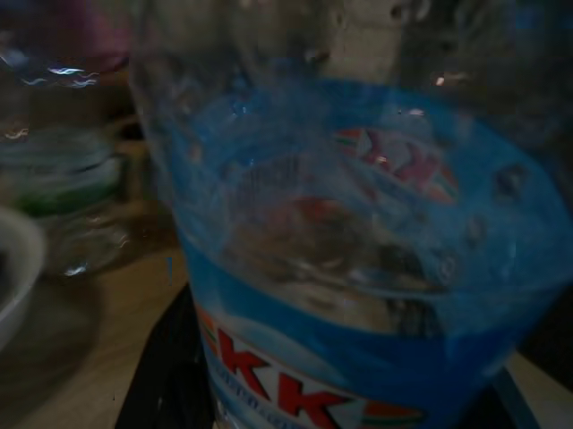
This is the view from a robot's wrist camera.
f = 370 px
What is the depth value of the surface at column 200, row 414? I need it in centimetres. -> 7.4 centimetres
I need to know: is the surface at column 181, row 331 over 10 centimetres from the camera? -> No
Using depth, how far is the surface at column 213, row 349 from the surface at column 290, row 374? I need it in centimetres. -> 1.4 centimetres
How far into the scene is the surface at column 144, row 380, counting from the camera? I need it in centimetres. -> 6.3 centimetres
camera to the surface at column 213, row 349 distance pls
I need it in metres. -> 0.063 metres
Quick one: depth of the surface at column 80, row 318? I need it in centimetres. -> 21.9 centimetres
